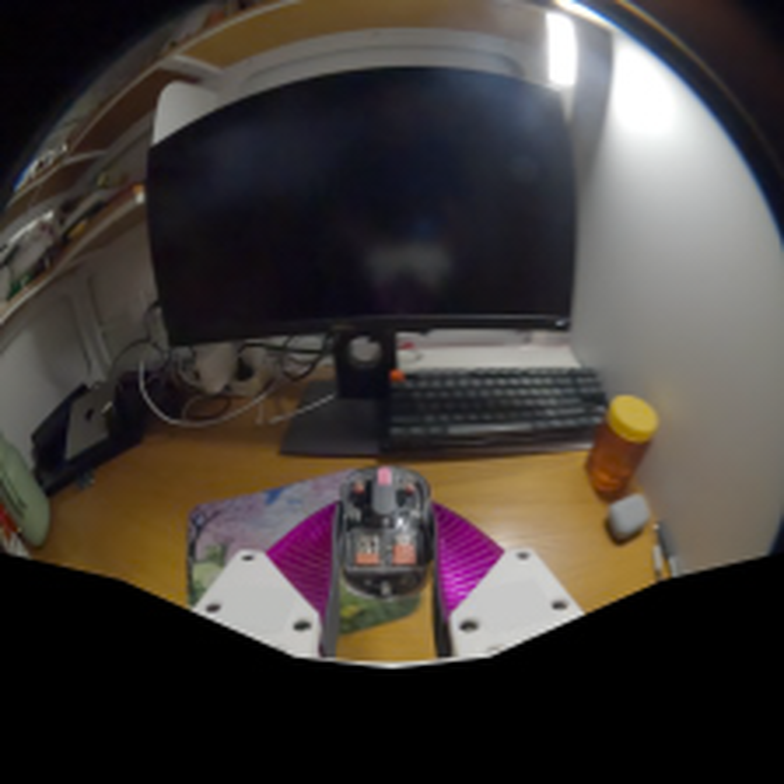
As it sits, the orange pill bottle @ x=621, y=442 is 11.6cm tall.
